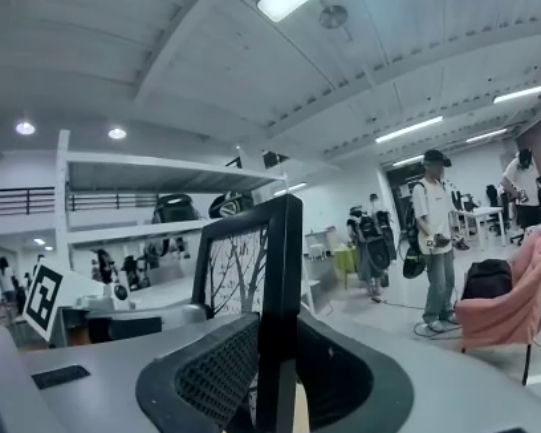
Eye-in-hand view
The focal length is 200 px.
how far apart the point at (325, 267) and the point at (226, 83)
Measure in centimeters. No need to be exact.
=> Around 442 cm.
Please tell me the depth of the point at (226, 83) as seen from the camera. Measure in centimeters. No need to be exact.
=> Around 194 cm.
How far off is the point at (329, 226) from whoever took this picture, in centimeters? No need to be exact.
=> Around 569 cm.
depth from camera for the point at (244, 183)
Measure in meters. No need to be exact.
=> Around 2.15 m.
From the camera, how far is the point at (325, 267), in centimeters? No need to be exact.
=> Around 486 cm.
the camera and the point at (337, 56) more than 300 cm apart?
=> No.
